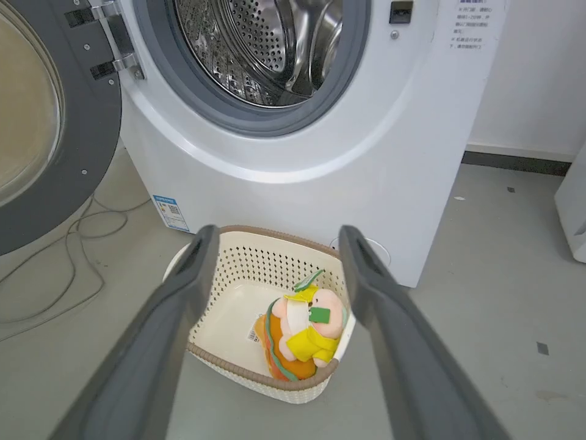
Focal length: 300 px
> how far is the spot at (x=192, y=223) from the spot at (x=111, y=271) in real life
Give it in m. Number only.
0.242
> If you measured from the camera, would the spot at (x=289, y=249) or the spot at (x=111, y=271) be closer?
spot at (x=289, y=249)
> i need the depth for the spot at (x=147, y=207)
Give it in m. Number only.
0.894
> How far apart, point to point, are the spot at (x=363, y=217) and the spot at (x=546, y=298)? Give it in m. Number only.
0.409
